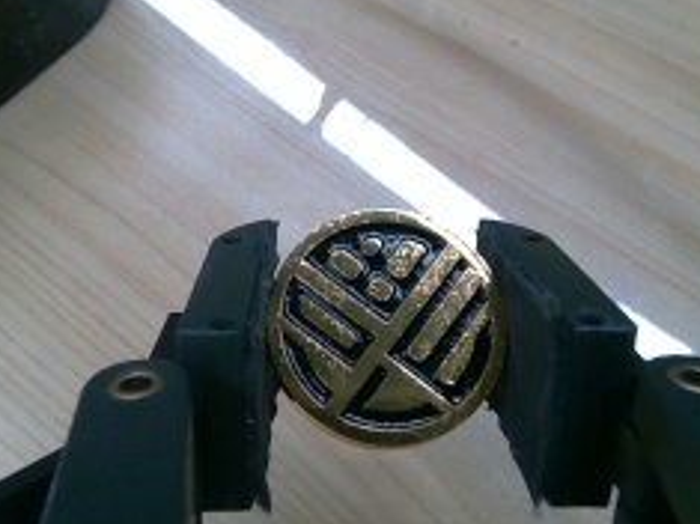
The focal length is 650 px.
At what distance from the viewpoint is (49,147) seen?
0.190 m

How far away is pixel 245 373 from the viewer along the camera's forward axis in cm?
7.4

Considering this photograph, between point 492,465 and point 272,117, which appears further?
point 272,117

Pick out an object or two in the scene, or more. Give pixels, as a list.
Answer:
- clear flat lid (183, 31)

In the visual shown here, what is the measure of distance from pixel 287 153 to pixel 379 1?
2.67 inches

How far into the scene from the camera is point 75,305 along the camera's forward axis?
17.0 centimetres

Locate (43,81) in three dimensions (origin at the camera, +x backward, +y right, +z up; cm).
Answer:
(-20.0, -9.9, 5.8)

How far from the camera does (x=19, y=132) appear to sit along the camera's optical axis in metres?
0.192

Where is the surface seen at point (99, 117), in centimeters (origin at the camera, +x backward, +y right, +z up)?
(-19.5, -7.8, 4.5)

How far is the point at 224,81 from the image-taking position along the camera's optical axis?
0.201m

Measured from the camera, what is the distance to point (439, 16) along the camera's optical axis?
212mm

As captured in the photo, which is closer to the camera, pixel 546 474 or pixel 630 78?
pixel 546 474

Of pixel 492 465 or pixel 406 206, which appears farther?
pixel 406 206

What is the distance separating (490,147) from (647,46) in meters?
0.067

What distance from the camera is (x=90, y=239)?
17.8 centimetres

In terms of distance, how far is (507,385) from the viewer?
0.090 m

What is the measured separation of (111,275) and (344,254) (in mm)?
102

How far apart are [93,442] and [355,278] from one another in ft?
0.141
